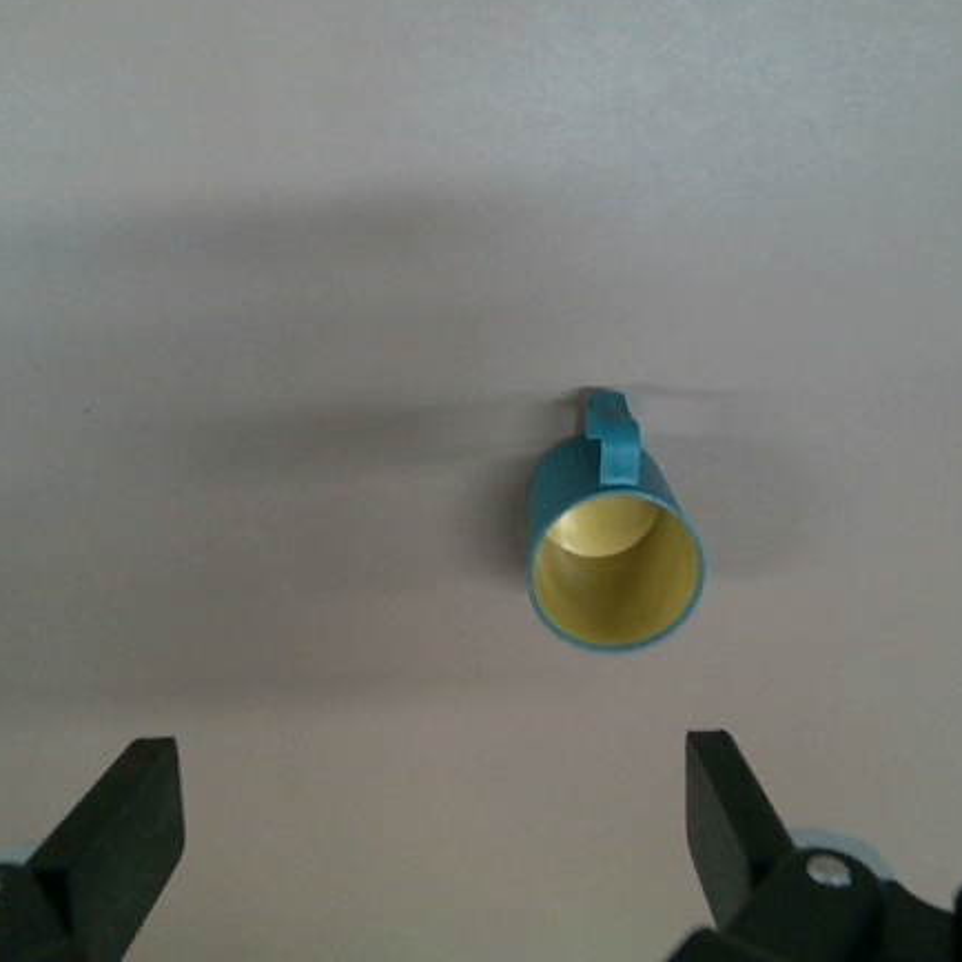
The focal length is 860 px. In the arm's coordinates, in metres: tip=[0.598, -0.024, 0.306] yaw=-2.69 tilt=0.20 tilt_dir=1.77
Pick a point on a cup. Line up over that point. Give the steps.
Cup: pixel (615, 550)
Spot straight below the gripper: (496, 369)
Offset right in the image ≈ 0.066 m
Offset up in the image ≈ -0.107 m
Image right, in the arm's axes = (cos(yaw), sin(yaw)) = (cos(-2.69), sin(-2.69)) = (-0.900, -0.436)
Image up, in the arm's axes = (-sin(yaw), cos(yaw)) = (0.436, -0.900)
Move = offset right × image right + offset up × image up = 0.066 × (-0.900, -0.436) + (-0.107) × (0.436, -0.900) = (-0.106, 0.068) m
New position = tip + move = (0.598, -0.024) + (-0.106, 0.068) = (0.492, 0.044) m
Length of the move = √((-0.106)² + 0.068²) = 0.126 m
Lined up before the move (within 0.02 m)? 0.126 ≥ 0.02, so no
